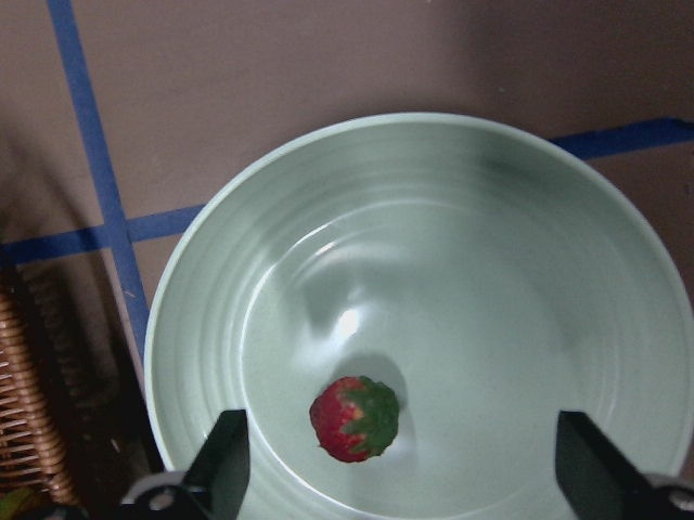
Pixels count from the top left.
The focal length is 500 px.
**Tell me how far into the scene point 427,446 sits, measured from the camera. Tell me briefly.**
Roughly 0.208 m.

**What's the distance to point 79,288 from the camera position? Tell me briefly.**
Roughly 0.213 m from the viewpoint.

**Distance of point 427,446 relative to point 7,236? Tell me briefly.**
~0.197 m

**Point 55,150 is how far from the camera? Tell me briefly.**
Somewhere near 0.202 m.

